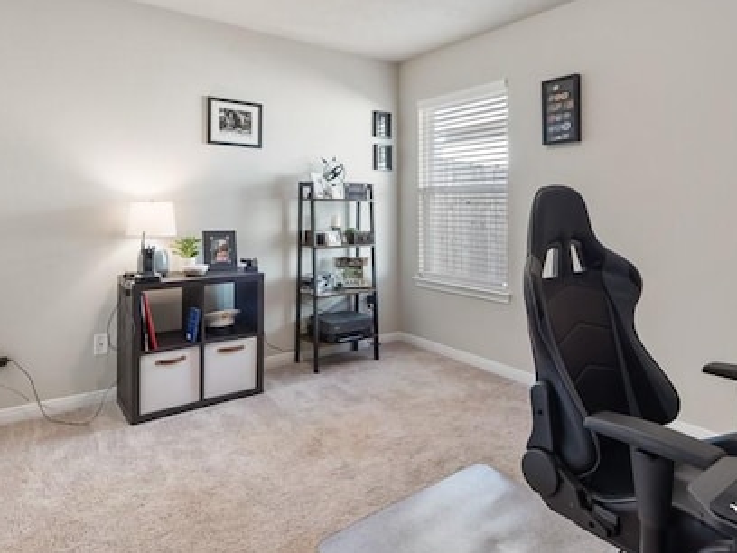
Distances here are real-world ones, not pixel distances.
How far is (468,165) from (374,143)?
86 cm

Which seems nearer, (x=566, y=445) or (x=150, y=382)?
(x=566, y=445)

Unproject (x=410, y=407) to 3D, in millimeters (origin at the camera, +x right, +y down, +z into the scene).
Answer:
(244, 766, 3070)

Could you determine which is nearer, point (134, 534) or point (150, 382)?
point (134, 534)

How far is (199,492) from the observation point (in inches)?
85.1

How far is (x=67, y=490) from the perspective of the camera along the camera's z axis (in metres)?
2.15

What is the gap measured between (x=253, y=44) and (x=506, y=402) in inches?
116

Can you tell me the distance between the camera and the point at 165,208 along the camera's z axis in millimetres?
2924

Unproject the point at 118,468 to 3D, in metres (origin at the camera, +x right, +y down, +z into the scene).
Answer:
(-1.15, 0.87, 2.34)

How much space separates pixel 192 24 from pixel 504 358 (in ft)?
10.3

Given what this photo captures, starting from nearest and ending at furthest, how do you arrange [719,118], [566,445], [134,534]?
[566,445] < [134,534] < [719,118]

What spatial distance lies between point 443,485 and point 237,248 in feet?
6.90

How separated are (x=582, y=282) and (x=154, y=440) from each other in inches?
86.9

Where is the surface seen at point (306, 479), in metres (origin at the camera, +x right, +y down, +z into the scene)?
(-0.28, 0.88, 2.27)

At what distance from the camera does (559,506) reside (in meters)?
1.34

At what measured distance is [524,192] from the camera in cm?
343

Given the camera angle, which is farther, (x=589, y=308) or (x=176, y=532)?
(x=176, y=532)

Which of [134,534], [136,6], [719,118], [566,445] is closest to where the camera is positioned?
[566,445]

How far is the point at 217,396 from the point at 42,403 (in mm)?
965

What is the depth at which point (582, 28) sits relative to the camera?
2.96 metres

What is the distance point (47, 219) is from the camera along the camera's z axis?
9.25 feet

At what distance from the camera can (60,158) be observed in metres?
2.82

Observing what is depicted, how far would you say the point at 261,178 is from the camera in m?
3.62
